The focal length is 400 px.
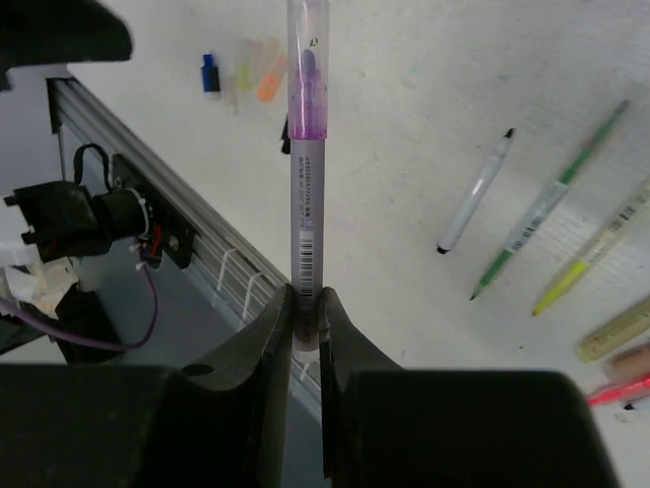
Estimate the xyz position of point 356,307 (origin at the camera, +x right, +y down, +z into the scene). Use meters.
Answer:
(0.027, 0.049, 0.343)

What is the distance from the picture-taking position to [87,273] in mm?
822

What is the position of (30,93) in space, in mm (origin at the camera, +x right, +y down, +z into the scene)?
(-479, -255, 640)

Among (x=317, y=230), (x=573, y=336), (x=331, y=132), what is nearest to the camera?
(x=317, y=230)

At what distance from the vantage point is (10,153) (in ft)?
2.185

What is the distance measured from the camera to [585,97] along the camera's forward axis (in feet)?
0.646

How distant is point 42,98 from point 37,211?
356 millimetres

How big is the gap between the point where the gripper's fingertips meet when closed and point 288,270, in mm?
241

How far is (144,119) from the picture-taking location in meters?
0.491

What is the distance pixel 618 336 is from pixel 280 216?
10.58 inches

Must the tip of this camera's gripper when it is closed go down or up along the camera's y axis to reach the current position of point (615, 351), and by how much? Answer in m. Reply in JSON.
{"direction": "down", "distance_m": 0.040}

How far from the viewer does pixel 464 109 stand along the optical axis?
0.778ft

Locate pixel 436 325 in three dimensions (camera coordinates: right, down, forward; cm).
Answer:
(8.2, 5.6, 29.4)

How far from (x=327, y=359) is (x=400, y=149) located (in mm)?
217

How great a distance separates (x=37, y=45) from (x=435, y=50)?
0.205m

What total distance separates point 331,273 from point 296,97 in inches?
9.59

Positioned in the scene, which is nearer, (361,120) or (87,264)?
(361,120)

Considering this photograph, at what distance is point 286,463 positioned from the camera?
19.60 inches

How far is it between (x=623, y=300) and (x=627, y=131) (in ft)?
0.288

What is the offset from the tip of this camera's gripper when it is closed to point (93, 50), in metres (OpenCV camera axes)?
(-0.092, -0.101, 0.017)

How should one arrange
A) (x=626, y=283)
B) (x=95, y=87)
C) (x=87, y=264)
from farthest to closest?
1. (x=87, y=264)
2. (x=95, y=87)
3. (x=626, y=283)

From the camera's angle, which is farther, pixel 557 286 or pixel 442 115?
pixel 442 115

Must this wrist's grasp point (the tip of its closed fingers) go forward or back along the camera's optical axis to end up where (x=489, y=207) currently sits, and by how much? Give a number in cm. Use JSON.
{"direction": "forward", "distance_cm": 9.5}

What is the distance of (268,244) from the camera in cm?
39.9

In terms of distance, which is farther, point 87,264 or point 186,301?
point 87,264

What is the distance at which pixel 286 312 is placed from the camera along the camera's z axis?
0.383 feet

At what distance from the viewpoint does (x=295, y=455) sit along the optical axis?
48.2 cm
